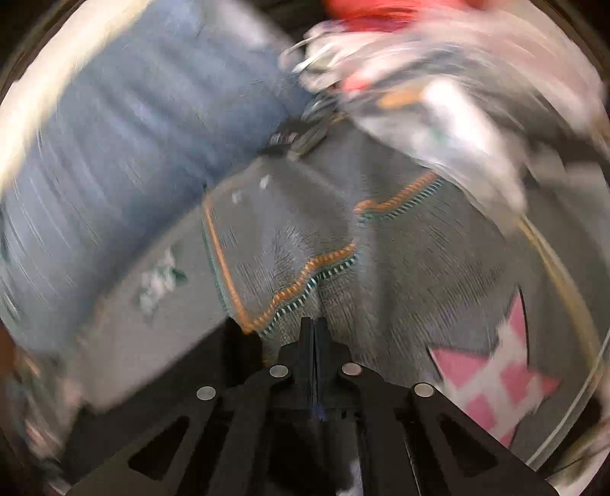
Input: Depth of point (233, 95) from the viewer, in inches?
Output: 11.6 inches
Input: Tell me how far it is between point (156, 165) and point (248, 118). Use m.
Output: 0.172 meters
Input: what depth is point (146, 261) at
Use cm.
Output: 25.1 centimeters
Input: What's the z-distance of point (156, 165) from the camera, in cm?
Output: 30.0 centimeters
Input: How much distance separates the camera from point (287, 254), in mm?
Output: 142 millimeters
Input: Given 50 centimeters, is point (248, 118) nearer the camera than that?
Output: yes
